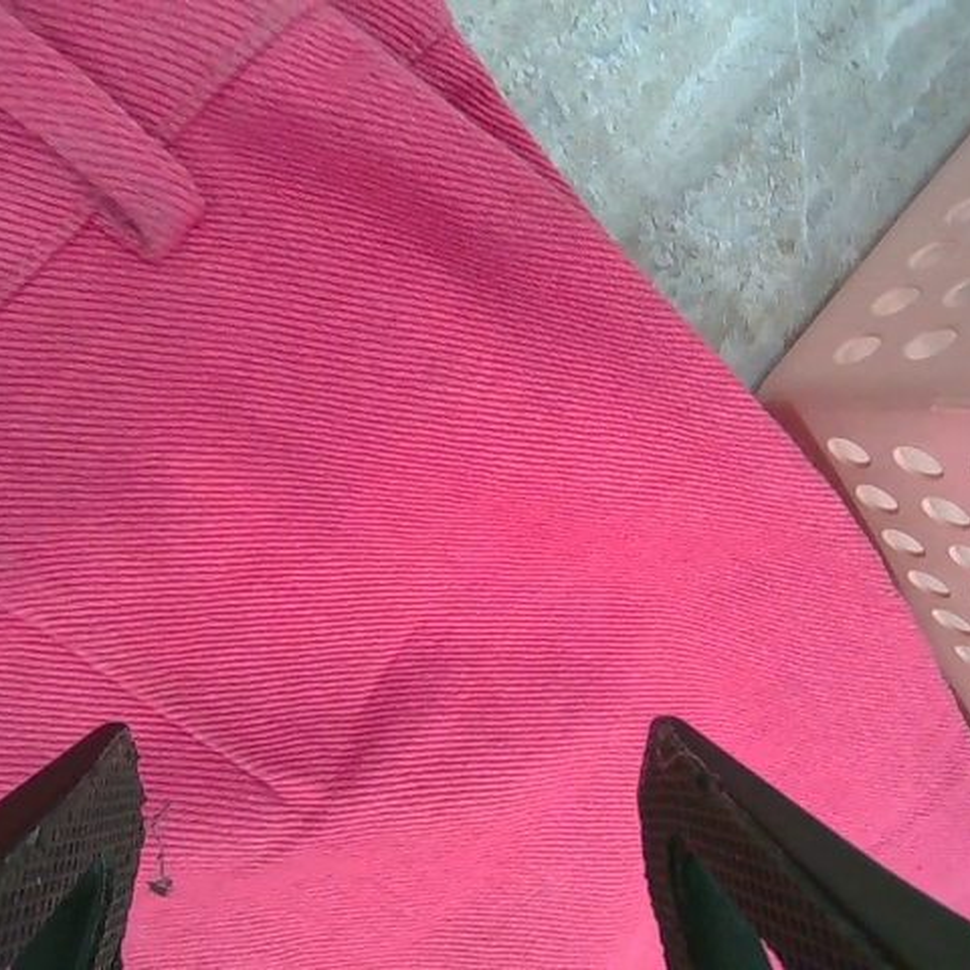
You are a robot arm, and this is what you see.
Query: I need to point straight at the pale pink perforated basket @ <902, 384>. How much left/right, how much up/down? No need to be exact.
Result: 0.10 metres right and 0.02 metres up to line up with the pale pink perforated basket @ <902, 384>.
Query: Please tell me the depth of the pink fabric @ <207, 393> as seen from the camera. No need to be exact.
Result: It's 0.14 metres away.
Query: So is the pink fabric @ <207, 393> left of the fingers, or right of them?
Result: I'm going with left.
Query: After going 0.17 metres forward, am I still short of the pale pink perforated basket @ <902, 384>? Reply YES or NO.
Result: NO
